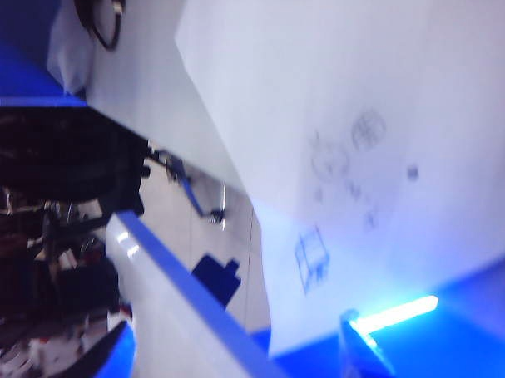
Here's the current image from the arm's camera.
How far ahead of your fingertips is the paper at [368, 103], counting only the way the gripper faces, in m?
I'd say 0.062 meters.
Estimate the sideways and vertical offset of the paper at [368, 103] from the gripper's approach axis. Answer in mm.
Move 41 millimeters right and 36 millimeters up.
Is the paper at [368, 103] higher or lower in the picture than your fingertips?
The paper at [368, 103] is higher in the picture.
